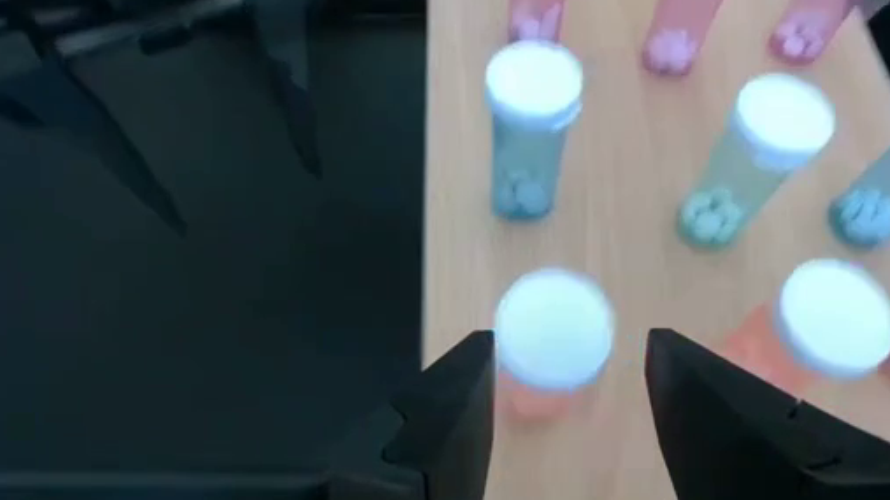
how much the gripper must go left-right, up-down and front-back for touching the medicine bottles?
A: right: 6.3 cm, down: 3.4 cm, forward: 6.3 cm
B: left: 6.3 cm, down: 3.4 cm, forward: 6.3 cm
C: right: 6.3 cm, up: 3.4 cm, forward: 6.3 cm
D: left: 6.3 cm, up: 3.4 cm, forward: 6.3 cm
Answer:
C: right: 6.3 cm, up: 3.4 cm, forward: 6.3 cm
